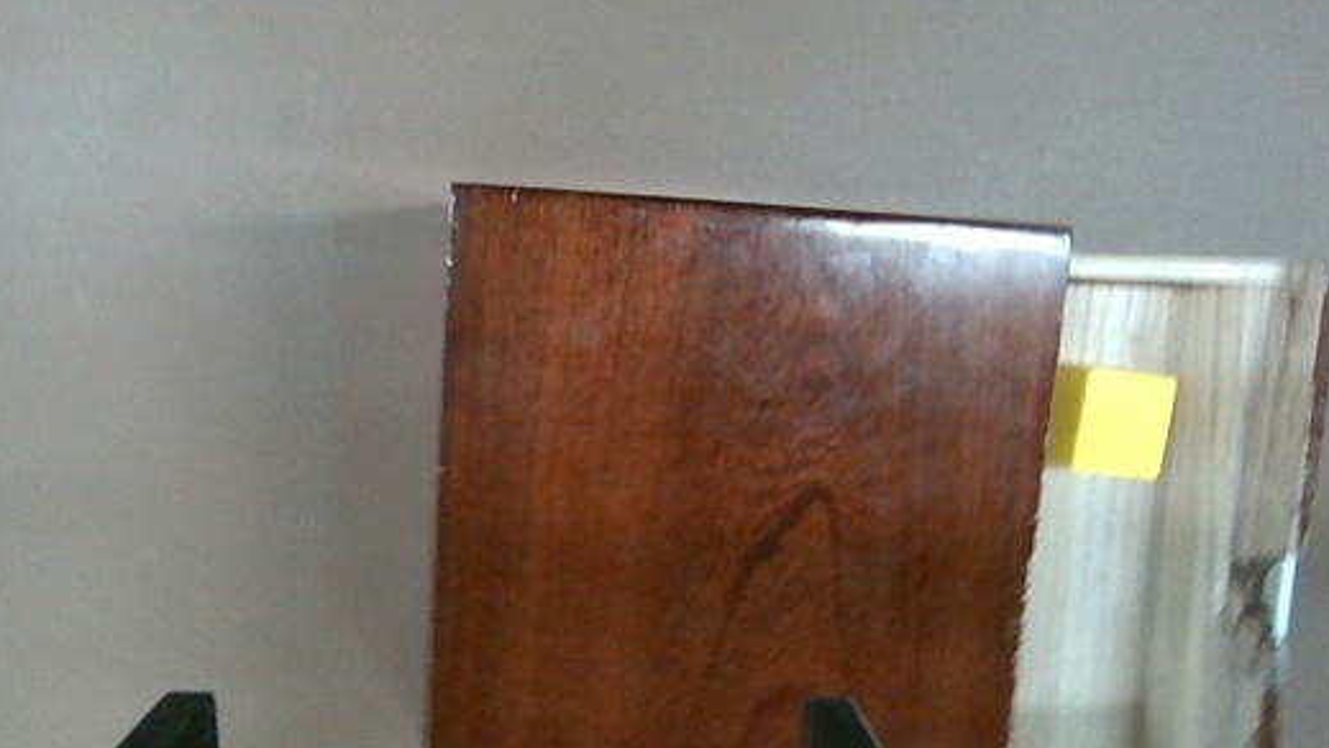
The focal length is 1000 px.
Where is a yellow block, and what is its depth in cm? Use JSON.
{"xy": [1112, 413], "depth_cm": 46.4}
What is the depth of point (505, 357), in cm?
39.3
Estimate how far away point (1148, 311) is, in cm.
51.9
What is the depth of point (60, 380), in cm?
58.4
